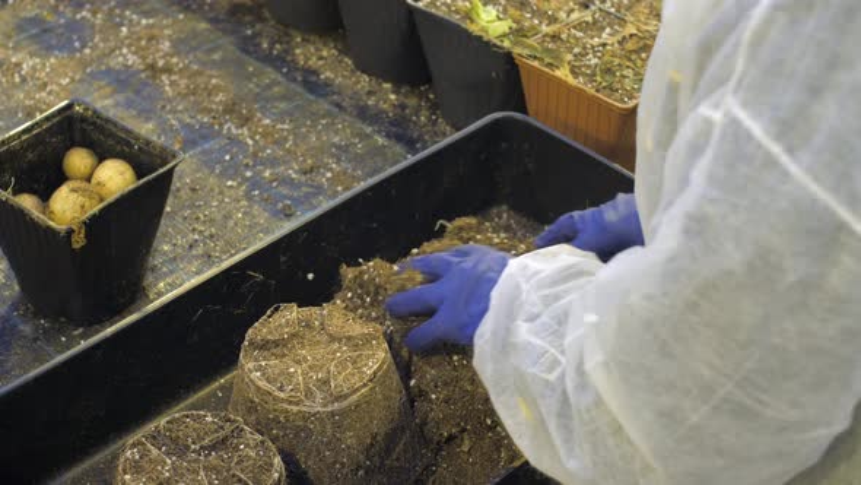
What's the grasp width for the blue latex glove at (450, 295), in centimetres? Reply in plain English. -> The span of the blue latex glove at (450, 295) from edge to edge is 12 centimeters.
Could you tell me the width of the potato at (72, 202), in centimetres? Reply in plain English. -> Measured across, the potato at (72, 202) comes to 6 centimeters.
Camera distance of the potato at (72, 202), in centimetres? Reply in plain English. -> The z-distance from the camera to the potato at (72, 202) is 175 centimeters.
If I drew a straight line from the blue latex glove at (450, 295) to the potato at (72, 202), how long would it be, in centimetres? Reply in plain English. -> Between the blue latex glove at (450, 295) and the potato at (72, 202), the distance is 50 centimeters.
